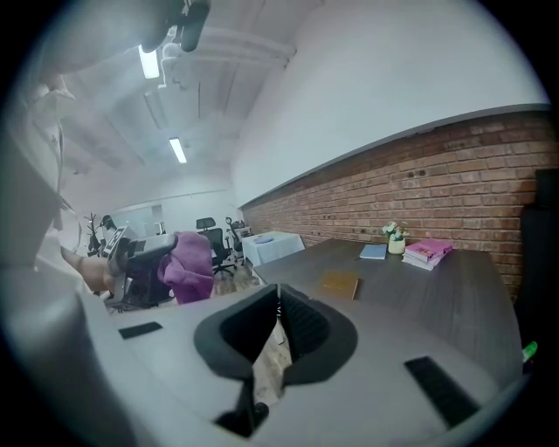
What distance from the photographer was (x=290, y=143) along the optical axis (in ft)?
4.270

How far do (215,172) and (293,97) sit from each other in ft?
11.850

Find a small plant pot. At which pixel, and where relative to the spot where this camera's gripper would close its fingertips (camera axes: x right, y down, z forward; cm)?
(394, 244), offset (67.4, 9.2, 50.4)

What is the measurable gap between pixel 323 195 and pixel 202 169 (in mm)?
4060

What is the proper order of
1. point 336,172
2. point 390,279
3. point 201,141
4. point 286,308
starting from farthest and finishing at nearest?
point 201,141 > point 336,172 > point 390,279 > point 286,308

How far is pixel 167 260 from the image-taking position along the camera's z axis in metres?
0.163

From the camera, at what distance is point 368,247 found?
785 mm

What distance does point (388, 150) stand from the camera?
2.120 ft

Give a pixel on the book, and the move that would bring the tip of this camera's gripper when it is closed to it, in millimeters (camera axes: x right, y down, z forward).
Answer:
(340, 281), offset (247, 188, 352)

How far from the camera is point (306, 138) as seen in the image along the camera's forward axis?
1.090 m

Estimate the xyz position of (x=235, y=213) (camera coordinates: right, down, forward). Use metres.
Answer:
(-1.401, -0.205, 4.158)

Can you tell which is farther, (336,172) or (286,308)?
(336,172)

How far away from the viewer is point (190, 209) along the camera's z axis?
3.621 meters

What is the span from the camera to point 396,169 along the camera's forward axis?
0.638m

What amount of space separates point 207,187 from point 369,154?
4.254 metres

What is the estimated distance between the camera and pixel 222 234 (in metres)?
2.207

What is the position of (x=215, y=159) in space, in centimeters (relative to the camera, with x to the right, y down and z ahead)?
(-209.7, -200.7, 391.2)

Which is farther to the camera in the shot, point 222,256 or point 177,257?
point 222,256

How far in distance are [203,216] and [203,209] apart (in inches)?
9.72
